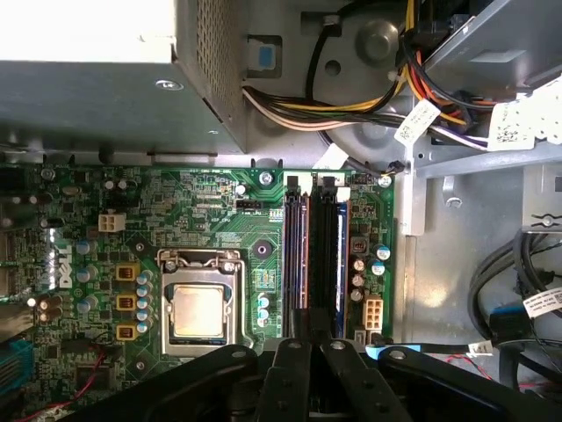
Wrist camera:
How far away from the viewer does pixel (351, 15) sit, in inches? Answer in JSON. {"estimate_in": 8.5}
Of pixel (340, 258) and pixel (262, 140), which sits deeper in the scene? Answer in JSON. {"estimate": "pixel (262, 140)"}
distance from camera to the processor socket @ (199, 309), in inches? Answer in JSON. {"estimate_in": 8.3}
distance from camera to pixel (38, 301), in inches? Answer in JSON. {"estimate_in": 8.3}
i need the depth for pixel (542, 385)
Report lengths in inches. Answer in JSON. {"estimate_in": 8.7}
